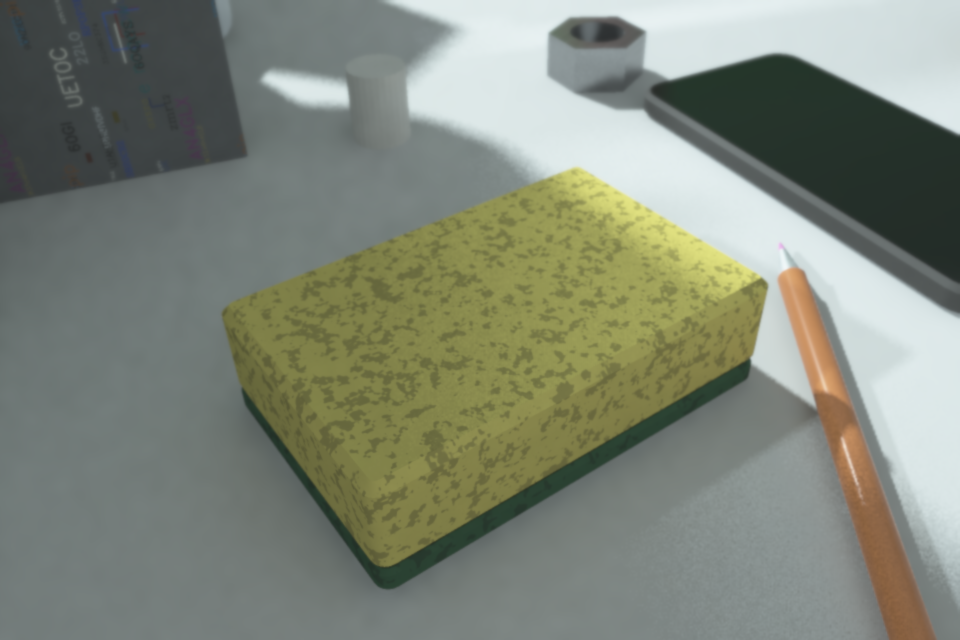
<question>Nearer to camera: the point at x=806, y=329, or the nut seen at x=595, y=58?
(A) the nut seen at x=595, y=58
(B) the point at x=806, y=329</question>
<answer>(B) the point at x=806, y=329</answer>
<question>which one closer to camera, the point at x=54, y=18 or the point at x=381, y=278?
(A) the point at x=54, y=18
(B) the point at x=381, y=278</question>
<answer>(B) the point at x=381, y=278</answer>
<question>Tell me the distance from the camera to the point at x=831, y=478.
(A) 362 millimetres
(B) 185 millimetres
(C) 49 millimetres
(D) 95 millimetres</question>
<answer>(B) 185 millimetres</answer>
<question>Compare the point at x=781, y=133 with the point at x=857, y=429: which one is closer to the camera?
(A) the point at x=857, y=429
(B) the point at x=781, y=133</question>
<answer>(A) the point at x=857, y=429</answer>
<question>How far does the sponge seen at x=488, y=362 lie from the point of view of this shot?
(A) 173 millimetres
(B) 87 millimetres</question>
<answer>(A) 173 millimetres</answer>
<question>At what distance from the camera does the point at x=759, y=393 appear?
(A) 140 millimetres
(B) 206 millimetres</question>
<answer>(B) 206 millimetres</answer>
